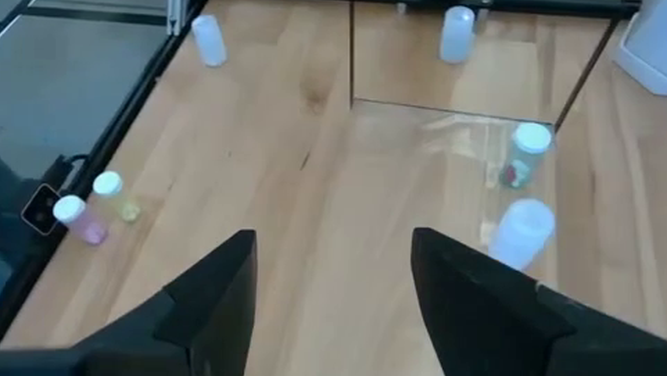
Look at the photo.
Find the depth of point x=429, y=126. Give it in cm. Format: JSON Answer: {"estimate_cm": 45.8}
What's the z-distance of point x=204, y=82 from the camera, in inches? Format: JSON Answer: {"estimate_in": 22.9}
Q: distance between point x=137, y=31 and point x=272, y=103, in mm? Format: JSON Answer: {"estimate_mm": 1691}
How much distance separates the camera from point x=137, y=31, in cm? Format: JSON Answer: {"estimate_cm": 191.7}
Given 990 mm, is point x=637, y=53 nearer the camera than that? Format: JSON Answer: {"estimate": true}
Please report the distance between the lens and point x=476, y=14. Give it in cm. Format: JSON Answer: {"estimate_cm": 61.2}
